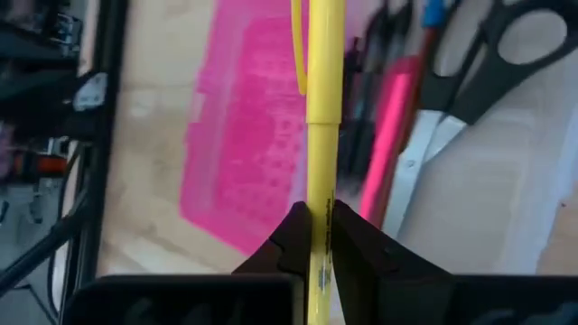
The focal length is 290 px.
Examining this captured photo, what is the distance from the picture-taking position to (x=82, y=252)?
46.6 centimetres

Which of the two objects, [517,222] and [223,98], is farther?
[223,98]

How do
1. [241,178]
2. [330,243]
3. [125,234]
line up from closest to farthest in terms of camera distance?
1. [330,243]
2. [241,178]
3. [125,234]

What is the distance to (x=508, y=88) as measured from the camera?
157mm

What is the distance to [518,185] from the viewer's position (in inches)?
6.37

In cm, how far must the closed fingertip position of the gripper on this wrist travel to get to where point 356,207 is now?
9.6

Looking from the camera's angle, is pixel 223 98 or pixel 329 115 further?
pixel 223 98

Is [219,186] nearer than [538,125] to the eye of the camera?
No

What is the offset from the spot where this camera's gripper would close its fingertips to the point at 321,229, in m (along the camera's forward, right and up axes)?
(-0.009, 0.000, -0.004)

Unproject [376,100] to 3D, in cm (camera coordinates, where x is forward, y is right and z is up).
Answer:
(19.6, 5.7, 4.2)

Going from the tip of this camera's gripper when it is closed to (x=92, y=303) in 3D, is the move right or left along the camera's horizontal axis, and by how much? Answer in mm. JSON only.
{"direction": "left", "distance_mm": 35}

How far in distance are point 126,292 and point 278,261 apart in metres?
0.03

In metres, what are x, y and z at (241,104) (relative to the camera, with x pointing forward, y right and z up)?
(0.321, -0.054, 0.065)

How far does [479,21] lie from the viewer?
0.18 meters

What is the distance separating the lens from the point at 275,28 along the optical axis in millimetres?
301

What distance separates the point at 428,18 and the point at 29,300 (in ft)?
1.95

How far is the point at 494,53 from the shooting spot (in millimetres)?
162

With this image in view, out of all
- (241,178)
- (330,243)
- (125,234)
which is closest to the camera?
(330,243)

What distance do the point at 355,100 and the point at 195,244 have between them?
26.6cm

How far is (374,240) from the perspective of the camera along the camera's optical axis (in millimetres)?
73

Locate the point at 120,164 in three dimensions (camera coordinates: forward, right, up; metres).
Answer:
(0.507, -0.297, -0.002)

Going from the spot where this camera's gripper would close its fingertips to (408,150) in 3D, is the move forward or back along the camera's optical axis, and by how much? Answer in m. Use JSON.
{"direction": "forward", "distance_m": 0.081}

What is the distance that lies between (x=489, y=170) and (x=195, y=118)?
1.079 ft

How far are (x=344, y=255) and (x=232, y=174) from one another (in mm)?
254

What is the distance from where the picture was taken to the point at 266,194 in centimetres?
28.7

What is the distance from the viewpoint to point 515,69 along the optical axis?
0.15m

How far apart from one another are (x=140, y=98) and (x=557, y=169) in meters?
0.53
